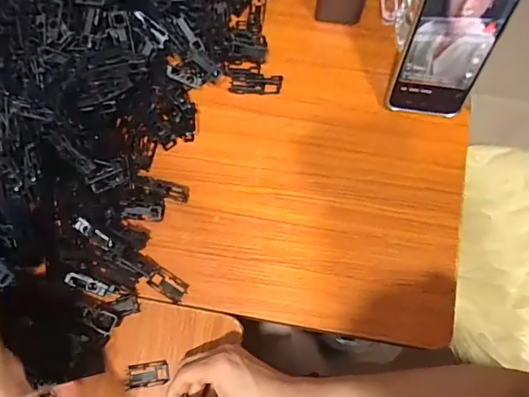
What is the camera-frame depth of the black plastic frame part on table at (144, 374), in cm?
39.7
